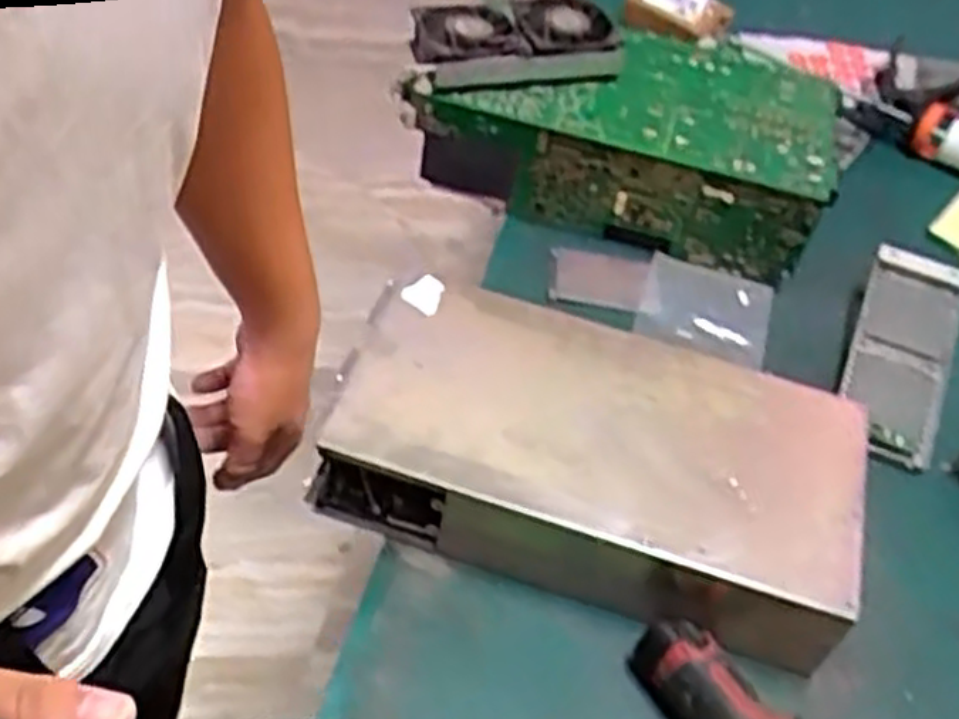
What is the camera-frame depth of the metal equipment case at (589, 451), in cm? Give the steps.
Edges: (341, 380), (861, 554)
True size across the line of sight ≈ 42.4 cm
Apparent size = sqrt((861 - 341)^2 + (554 - 380)^2) = 548 px
Focal length ≈ 1050 px
Distance from the camera = focal length * true size / apparent size = 1050 * 42.4 / 548 = 81.2 cm
